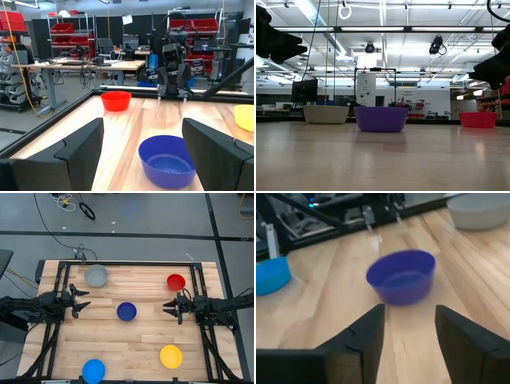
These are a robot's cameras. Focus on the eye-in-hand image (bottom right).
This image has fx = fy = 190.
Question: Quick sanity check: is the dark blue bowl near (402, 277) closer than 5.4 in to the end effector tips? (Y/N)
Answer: N

